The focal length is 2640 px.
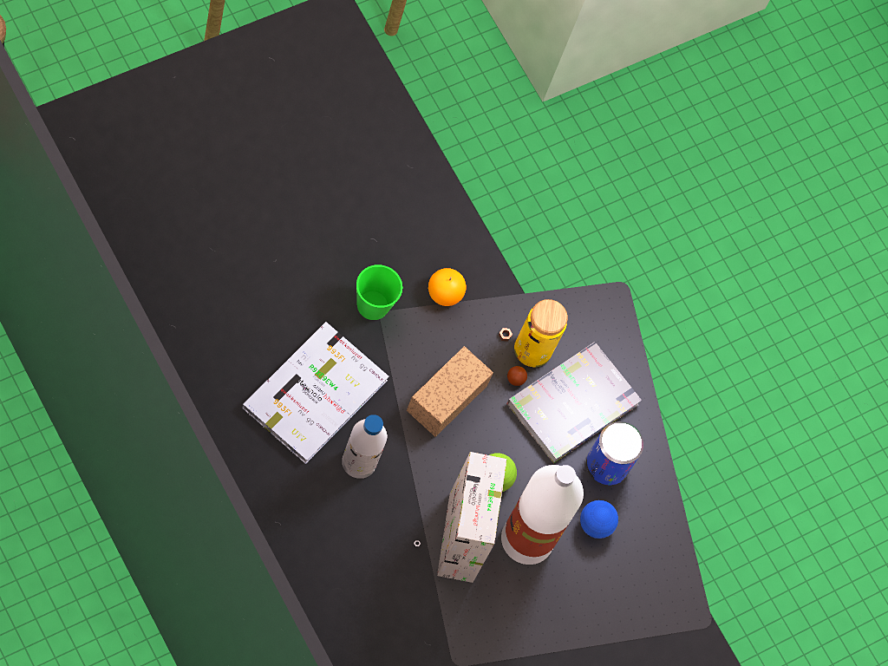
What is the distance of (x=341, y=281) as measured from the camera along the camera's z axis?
4452 millimetres

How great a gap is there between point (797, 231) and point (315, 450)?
1.47 m

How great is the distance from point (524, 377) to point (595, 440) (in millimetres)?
159

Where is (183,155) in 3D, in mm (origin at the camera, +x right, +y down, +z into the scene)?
(-444, -302, 4496)

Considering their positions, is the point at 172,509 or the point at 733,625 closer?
the point at 172,509

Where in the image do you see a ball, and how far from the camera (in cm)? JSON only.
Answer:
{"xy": [517, 375], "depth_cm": 440.0}

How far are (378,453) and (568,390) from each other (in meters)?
0.38

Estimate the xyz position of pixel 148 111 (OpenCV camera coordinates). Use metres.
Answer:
(-0.505, -0.379, 4.518)

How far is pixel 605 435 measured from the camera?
429.7cm

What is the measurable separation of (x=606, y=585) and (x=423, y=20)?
156.8 cm

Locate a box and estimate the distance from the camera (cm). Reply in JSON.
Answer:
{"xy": [472, 517], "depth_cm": 411.0}

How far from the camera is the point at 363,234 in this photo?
449.3 cm

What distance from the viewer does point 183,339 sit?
4.36 meters

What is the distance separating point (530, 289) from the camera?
5229 mm

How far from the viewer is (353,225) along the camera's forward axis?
14.753ft

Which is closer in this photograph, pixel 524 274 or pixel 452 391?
pixel 452 391

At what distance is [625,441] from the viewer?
4.30 meters

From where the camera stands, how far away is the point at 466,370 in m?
4.35
